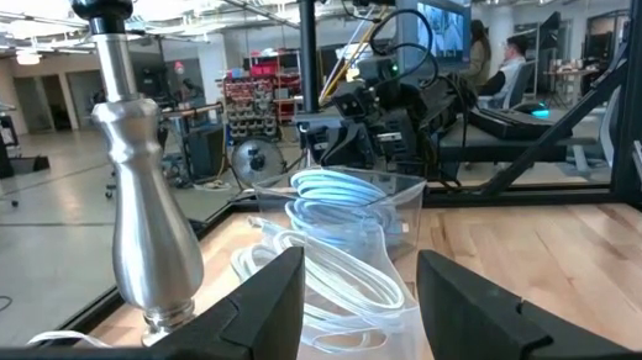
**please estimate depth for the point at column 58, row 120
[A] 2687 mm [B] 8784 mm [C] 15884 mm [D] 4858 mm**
[D] 4858 mm

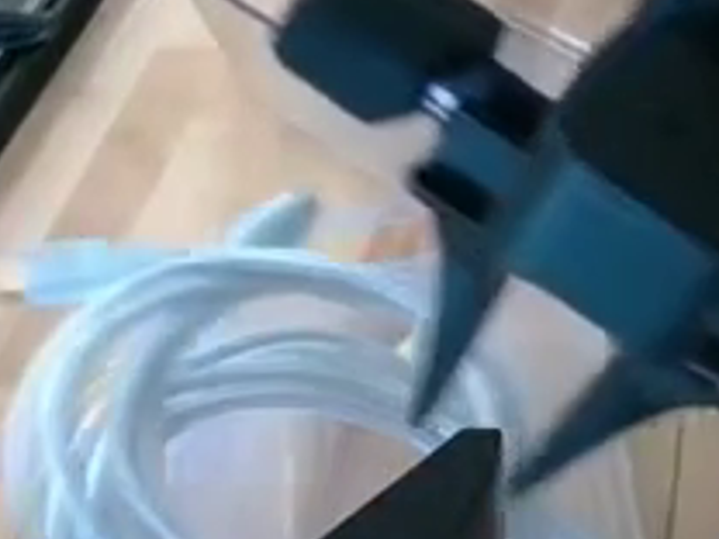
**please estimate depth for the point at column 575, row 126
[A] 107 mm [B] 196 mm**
[B] 196 mm

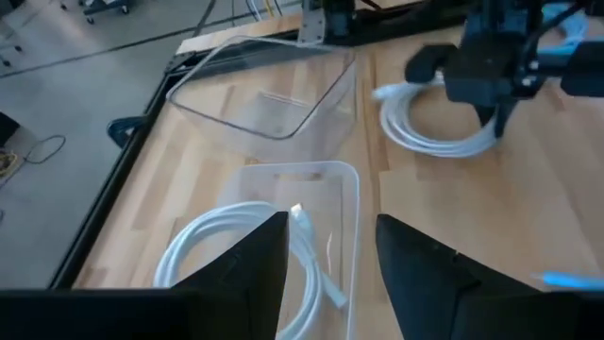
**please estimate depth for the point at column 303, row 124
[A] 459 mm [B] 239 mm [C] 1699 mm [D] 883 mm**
[A] 459 mm

